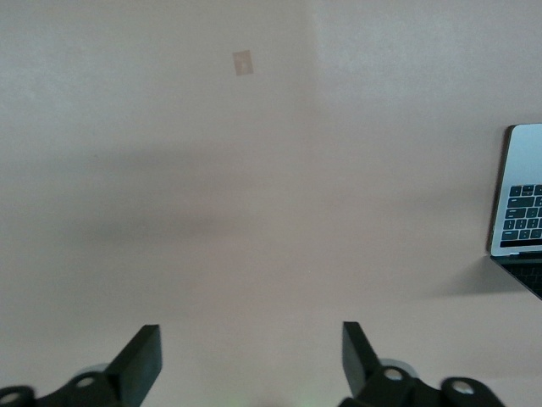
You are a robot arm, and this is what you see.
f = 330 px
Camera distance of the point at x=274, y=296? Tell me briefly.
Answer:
The point at x=274, y=296 is at a depth of 55.3 cm.
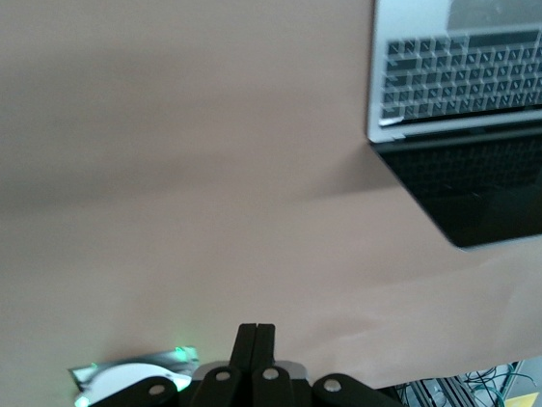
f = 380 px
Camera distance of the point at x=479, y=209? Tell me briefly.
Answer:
The point at x=479, y=209 is at a depth of 35.4 cm.
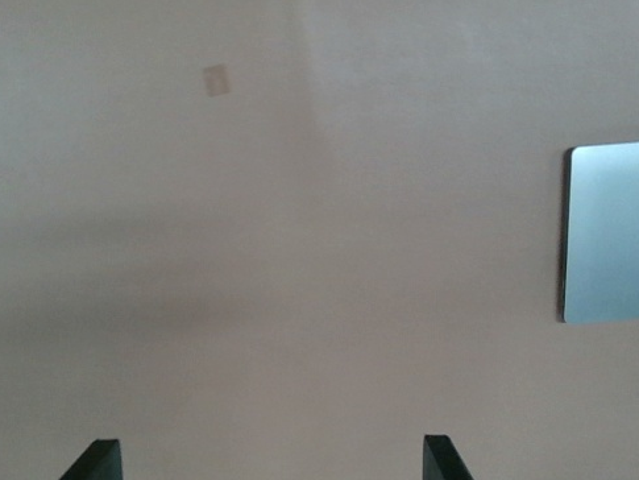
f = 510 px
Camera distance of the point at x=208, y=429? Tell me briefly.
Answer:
The point at x=208, y=429 is at a depth of 62.5 cm.
